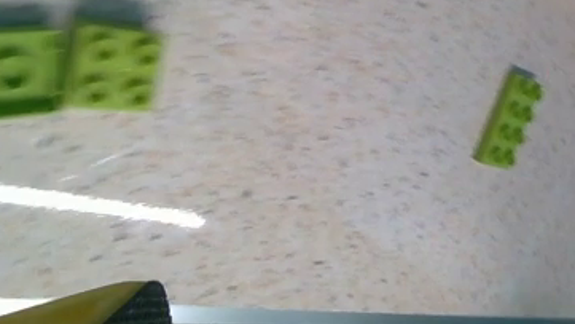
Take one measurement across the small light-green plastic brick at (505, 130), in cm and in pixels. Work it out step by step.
Physical span ≈ 6.6 cm
Opposite edges: (491, 165), (529, 73)
Span in the image = √((529 − 491)² + (165 − 73)²) = 100 px
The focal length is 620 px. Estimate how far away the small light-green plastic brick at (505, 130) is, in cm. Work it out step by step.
Depth = focal length × physical span ÷ span in the image = 620 × 6.6 ÷ 100 = 40.9 cm
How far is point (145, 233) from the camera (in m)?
0.282
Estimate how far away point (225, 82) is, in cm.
28.3
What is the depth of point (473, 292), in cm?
47.2
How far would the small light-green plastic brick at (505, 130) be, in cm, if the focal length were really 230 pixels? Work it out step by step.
Depth = focal length × physical span ÷ span in the image = 230 × 6.6 ÷ 100 = 15.2 cm
